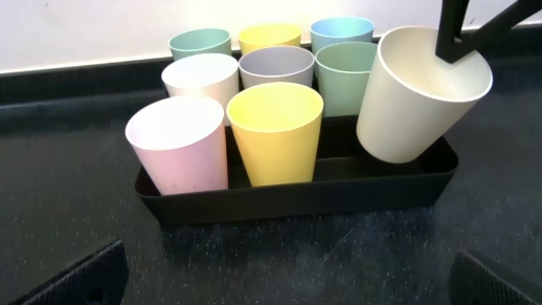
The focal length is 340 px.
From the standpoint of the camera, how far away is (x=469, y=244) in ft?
0.830

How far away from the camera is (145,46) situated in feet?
1.520

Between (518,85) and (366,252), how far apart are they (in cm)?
34.0

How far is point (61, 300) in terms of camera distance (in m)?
0.072

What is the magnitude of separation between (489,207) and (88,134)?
0.434 meters

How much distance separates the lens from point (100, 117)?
1.455ft

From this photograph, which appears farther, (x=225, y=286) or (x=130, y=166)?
(x=130, y=166)

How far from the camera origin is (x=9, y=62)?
0.466m

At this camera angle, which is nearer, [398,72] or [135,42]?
[398,72]

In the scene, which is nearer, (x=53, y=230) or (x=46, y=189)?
(x=53, y=230)

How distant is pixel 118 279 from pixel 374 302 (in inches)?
7.14

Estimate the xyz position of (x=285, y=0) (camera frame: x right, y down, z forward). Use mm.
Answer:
(18, -192, 434)

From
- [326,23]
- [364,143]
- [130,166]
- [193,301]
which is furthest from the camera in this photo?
[326,23]

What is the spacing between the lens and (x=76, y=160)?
377 millimetres

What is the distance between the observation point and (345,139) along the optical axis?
1.066ft

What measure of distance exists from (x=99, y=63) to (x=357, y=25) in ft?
1.139

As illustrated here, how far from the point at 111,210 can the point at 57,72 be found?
26.0 cm

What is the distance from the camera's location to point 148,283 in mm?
249

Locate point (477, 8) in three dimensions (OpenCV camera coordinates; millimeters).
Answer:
(272, -189, 448)

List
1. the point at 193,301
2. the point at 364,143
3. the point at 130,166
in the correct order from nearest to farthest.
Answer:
the point at 193,301 → the point at 364,143 → the point at 130,166

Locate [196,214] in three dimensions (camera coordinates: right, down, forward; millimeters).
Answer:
(-60, 50, 273)

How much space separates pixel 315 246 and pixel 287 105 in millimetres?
119

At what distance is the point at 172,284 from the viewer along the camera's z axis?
0.247m
